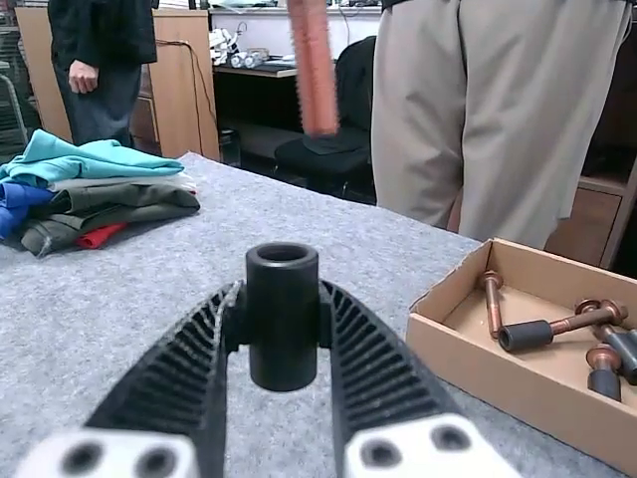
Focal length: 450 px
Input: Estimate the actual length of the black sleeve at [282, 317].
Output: Around 4.4 centimeters
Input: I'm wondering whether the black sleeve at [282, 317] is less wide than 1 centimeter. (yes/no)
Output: No
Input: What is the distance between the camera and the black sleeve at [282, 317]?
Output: Around 12.4 centimeters
